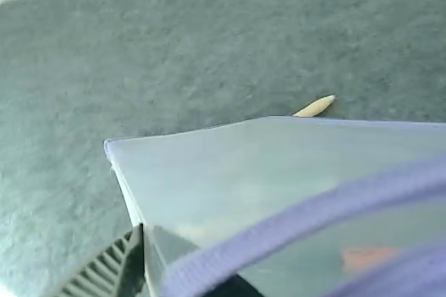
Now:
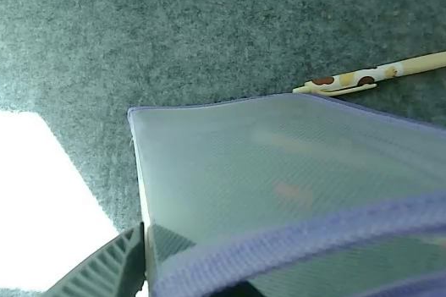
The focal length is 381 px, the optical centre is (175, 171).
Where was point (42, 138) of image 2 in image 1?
out of view
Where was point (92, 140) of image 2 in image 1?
[42, 288]
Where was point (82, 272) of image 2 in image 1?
on the gripper
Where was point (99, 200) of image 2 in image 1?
out of view
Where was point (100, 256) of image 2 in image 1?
on the gripper
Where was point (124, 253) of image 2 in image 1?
on the gripper
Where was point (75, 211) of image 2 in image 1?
out of view
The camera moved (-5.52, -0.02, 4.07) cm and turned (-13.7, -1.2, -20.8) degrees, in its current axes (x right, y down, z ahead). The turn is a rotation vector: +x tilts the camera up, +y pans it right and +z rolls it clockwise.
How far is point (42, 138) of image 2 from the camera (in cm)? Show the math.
Same point in image 1: out of view, so can't triangulate
Depth: about 29.5 cm
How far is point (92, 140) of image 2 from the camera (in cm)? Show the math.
Same point in image 1: (42, 288)
Lens distortion: small
Corrected for the turn = (42, 288) rotated by (13.7, 1.2, 20.8) degrees = (39, 144)
Disparity in x = 39 - 92 = -53 px
Pixels from centre = 39 - 175 = -136 px
Depth = (focal length * move right - pixels from centre * move ahead) / disparity = (381 * (-5.52) - (-136) * 4.07) / (-53) = (-2103.12 - (-553.52)) / (-53) = -1549.6 / (-53) = 29.2 cm
